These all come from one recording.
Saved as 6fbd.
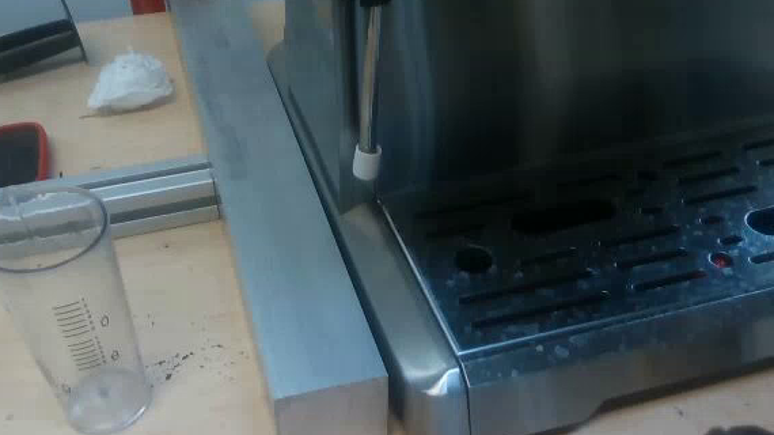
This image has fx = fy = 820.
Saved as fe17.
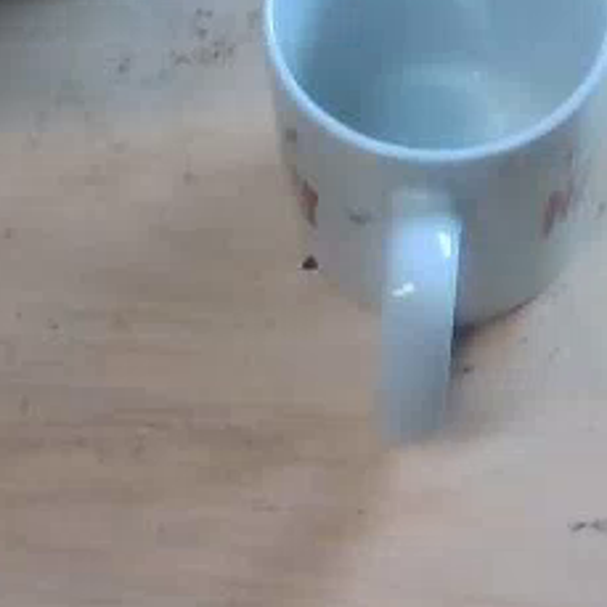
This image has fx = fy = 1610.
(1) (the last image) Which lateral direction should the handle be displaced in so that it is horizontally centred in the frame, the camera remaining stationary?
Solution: left
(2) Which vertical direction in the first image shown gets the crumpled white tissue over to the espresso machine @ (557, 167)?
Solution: down
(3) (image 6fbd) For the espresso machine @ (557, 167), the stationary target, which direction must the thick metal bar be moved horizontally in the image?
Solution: right
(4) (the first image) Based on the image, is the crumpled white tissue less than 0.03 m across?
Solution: no
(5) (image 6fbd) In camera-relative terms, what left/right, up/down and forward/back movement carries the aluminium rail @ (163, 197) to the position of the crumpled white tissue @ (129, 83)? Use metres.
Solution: left by 0.043 m / up by 0.090 m / forward by 0.088 m
